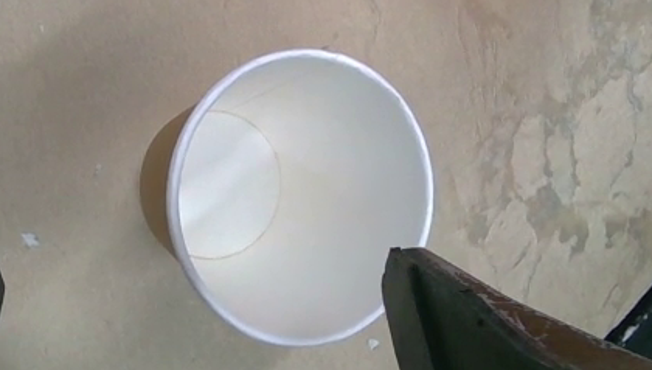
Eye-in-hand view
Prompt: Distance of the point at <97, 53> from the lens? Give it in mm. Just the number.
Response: 253

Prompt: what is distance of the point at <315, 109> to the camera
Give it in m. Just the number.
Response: 0.246

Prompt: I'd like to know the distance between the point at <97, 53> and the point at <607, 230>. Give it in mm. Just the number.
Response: 296

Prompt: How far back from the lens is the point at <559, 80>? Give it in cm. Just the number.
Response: 37.8

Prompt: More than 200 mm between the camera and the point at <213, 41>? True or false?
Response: true

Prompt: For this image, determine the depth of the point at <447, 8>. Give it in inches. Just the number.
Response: 13.3

